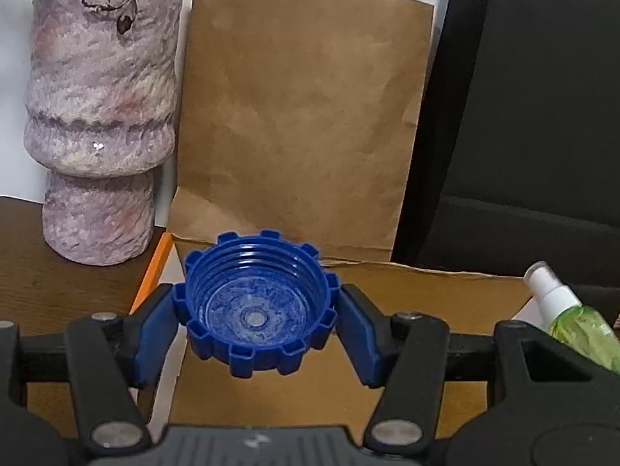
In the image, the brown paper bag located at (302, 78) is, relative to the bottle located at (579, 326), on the left.
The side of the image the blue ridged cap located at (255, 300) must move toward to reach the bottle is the right.
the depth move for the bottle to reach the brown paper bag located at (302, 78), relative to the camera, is farther
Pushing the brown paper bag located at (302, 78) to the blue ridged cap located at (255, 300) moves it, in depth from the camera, closer
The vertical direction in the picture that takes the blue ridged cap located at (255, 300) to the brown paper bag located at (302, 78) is up.
